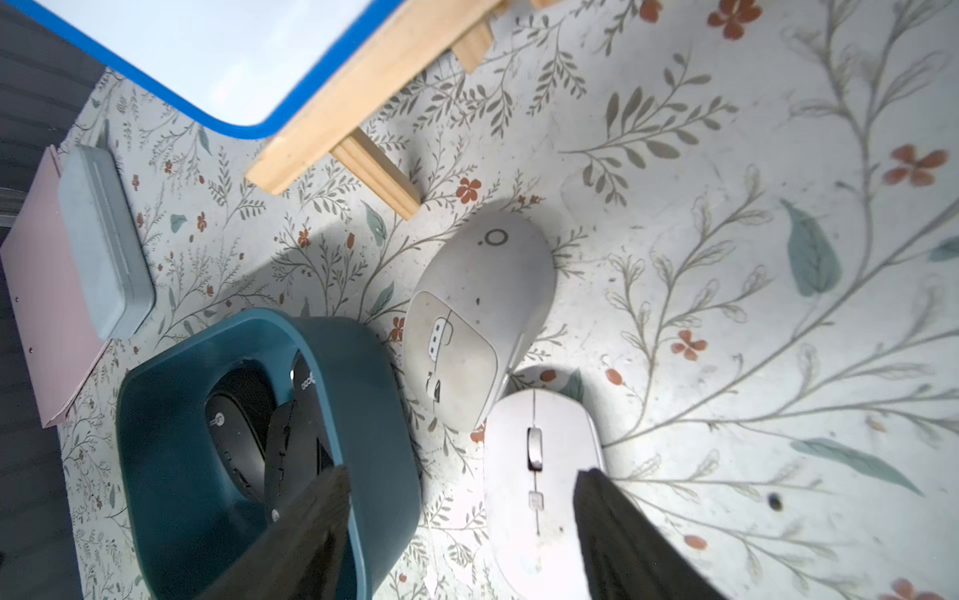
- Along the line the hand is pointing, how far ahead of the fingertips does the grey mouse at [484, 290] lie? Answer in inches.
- About 2.8 inches
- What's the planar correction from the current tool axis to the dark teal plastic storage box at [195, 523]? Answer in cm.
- Left by 22.4 centimetres and down by 19.5 centimetres
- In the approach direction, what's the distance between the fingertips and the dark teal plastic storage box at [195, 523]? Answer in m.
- About 0.105 metres
